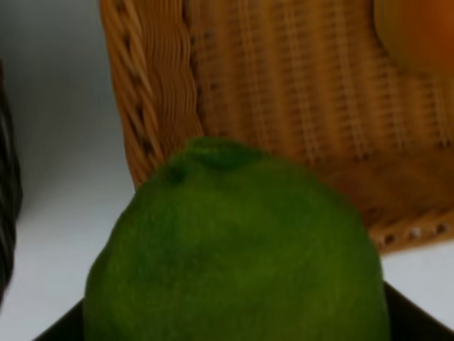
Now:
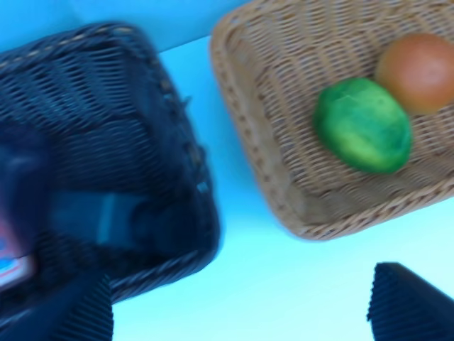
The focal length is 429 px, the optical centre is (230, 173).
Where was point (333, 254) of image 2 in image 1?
hidden
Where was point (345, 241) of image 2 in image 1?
hidden
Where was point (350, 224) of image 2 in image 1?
hidden
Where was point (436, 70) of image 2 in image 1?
out of view
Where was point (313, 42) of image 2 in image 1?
out of view
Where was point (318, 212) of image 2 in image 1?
hidden
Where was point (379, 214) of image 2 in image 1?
hidden
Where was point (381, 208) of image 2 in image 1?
hidden
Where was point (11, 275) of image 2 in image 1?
out of view
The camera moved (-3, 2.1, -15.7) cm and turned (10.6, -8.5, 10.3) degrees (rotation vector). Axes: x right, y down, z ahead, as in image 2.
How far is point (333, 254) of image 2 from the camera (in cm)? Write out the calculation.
In image 1: hidden, so can't triangulate
Depth ≈ 37.1 cm
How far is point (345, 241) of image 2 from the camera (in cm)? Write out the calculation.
In image 1: hidden, so can't triangulate
Depth ≈ 37.3 cm
